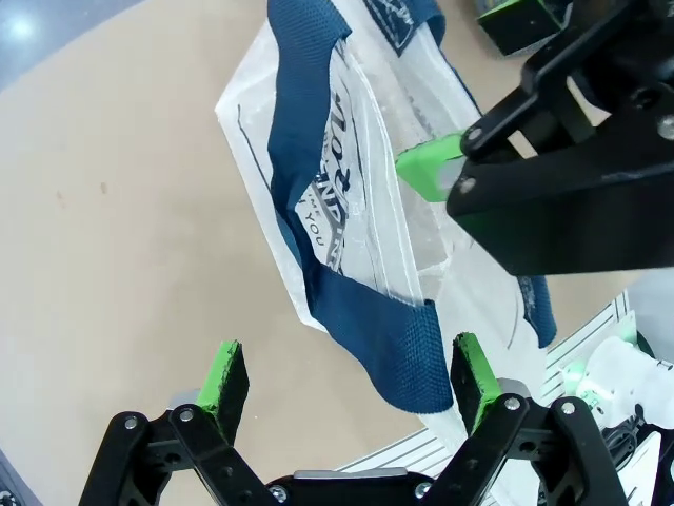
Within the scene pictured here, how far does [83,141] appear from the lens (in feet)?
1.093

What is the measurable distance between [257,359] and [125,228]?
196 mm

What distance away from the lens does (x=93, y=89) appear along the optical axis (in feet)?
1.074

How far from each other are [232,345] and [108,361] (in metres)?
0.324

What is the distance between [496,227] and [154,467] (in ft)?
0.369

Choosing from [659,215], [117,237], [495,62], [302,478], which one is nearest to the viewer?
[659,215]

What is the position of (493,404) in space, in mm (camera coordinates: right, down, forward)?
(45, 42, 98)

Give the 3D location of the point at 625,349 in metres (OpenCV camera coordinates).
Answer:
(0.580, 0.185, 0.597)

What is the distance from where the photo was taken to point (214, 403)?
0.356ft

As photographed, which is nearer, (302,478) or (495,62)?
(302,478)

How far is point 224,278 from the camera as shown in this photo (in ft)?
1.230

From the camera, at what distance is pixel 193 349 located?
1.239 feet

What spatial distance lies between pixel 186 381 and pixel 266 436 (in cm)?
11.2

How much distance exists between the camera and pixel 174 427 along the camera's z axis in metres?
0.092

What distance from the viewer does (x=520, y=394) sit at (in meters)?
0.100

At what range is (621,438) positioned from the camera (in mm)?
657

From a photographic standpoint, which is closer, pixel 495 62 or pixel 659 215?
pixel 659 215

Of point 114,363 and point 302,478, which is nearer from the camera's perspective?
point 302,478

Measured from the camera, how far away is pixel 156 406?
37.8cm

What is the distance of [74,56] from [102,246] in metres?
0.225

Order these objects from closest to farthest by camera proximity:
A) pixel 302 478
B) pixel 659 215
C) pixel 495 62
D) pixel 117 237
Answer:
pixel 659 215, pixel 302 478, pixel 117 237, pixel 495 62

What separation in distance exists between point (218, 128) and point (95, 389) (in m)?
0.327

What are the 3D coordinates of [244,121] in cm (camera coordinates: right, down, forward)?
(-9.1, -13.5, 35.6)
